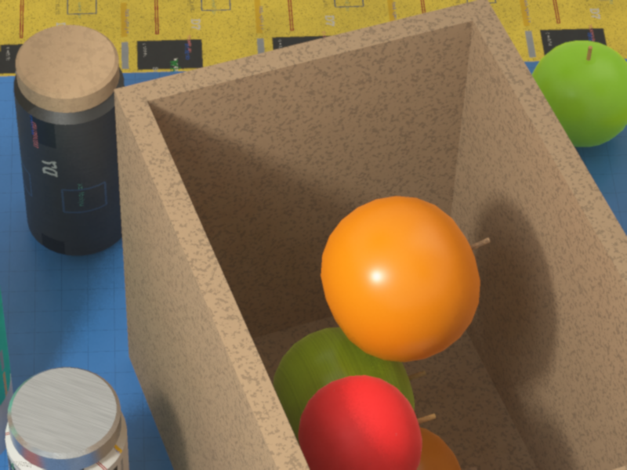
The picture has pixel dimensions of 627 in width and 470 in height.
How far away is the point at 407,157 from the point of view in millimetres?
1251

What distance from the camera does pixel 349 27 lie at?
2.701 m

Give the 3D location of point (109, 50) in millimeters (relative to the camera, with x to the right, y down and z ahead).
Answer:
(-112, -101, 1277)

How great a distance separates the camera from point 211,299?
106.5 centimetres

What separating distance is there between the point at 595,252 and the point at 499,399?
0.216 metres

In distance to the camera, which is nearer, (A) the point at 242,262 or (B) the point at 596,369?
(B) the point at 596,369

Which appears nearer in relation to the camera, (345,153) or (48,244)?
(345,153)

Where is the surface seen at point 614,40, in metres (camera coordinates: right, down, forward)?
(0.350, -0.226, 2.699)

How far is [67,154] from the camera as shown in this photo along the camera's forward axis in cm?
128.7

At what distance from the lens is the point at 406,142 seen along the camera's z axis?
1.241 m

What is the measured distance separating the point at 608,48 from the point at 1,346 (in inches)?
16.80

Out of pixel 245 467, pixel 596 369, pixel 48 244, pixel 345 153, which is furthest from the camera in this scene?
pixel 48 244

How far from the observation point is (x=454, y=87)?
1220 mm

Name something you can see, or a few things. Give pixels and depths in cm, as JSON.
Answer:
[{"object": "jar", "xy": [69, 138], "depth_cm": 127.7}]

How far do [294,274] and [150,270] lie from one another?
0.133 metres

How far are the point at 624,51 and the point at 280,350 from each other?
4.748 feet

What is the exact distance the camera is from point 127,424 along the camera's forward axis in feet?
4.221

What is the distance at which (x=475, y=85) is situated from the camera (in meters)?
1.208
